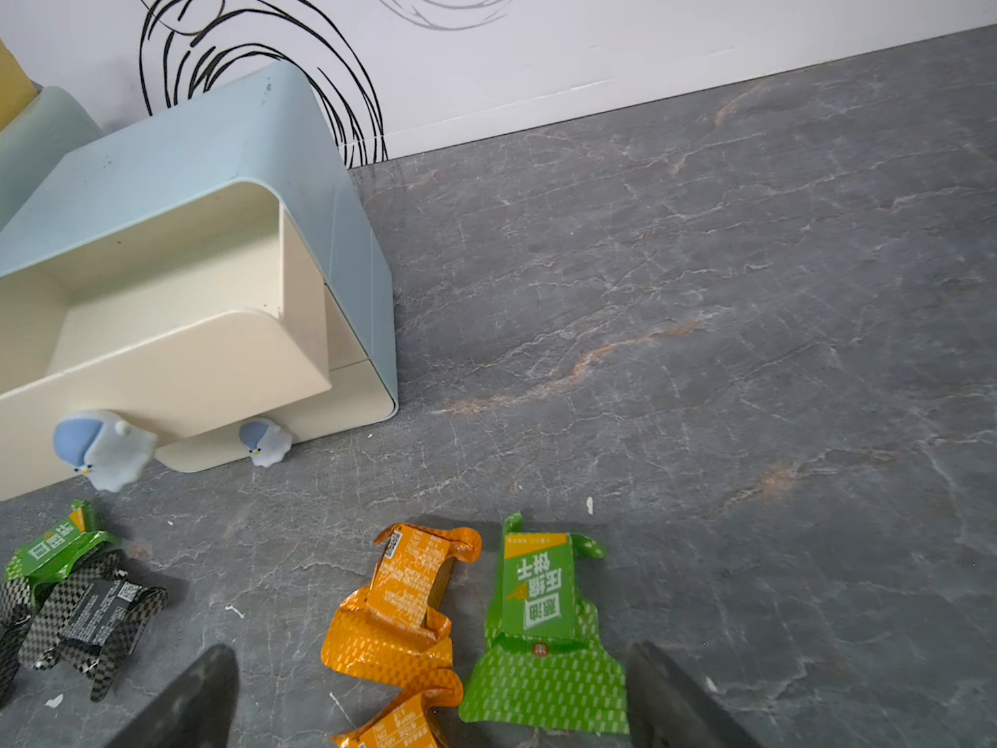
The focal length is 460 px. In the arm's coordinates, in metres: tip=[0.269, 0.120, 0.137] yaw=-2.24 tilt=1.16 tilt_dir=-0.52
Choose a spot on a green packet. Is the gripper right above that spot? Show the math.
Green packet: pixel (549, 680)
Spot straight below the gripper: (531, 718)
Error right in the picture ≈ 0.008 m
Error up in the picture ≈ 0.013 m
Picture right, in the arm's axes = (cos(yaw), sin(yaw)) = (cos(-2.24), sin(-2.24)) = (-0.620, -0.784)
Picture up, in the arm's axes = (-sin(yaw), cos(yaw)) = (0.784, -0.620)
Move = error right × picture right + error up × picture up = 0.008 × (-0.620, -0.784) + 0.013 × (0.784, -0.620) = (0.005, -0.014) m
Goal = tip + move = (0.269, 0.120) + (0.005, -0.014) = (0.274, 0.106) m
Distance to move = √(0.005² + (-0.014)²) = 0.015 m
Lined up (within 0.02 m)? 0.015 < 0.02, so yes
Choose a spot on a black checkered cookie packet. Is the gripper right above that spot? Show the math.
Black checkered cookie packet: pixel (99, 566)
Spot straight below the gripper: (531, 718)
Error right in the picture ≈ -0.271 m
Error up in the picture ≈ 0.084 m
Picture right, in the arm's axes = (cos(yaw), sin(yaw)) = (cos(-2.24), sin(-2.24)) = (-0.620, -0.784)
Picture up, in the arm's axes = (-sin(yaw), cos(yaw)) = (0.784, -0.620)
Move = error right × picture right + error up × picture up = -0.271 × (-0.620, -0.784) + 0.084 × (0.784, -0.620) = (0.234, 0.160) m
Goal = tip + move = (0.269, 0.120) + (0.234, 0.160) = (0.503, 0.280) m
Distance to move = √(0.234² + 0.160²) = 0.283 m
Lined up (within 0.02 m)? 0.283 ≥ 0.02, so no
